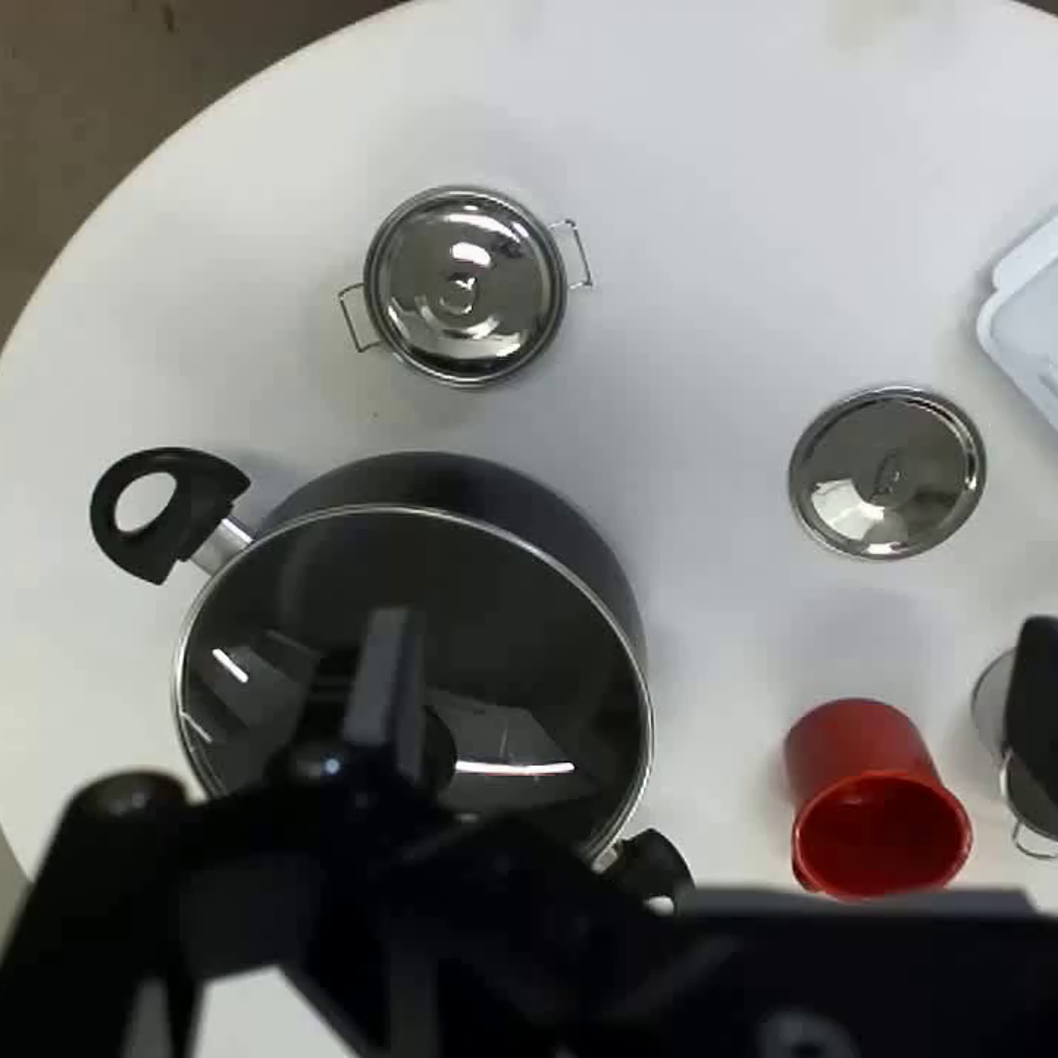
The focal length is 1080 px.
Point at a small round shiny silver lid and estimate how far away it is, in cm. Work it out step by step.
Position in the image: (891, 453)
Endpoints: (799, 517), (974, 429)
Apparent size = √((974 - 799)² + (517 - 429)²) = 196 px
True size ≈ 9.7 cm
Depth = focal length · true size / apparent size = 1080 · 9.7 / 196 = 53.4 cm
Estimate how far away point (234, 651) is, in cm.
54.8
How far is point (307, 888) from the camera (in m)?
0.113
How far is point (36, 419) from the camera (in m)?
0.641
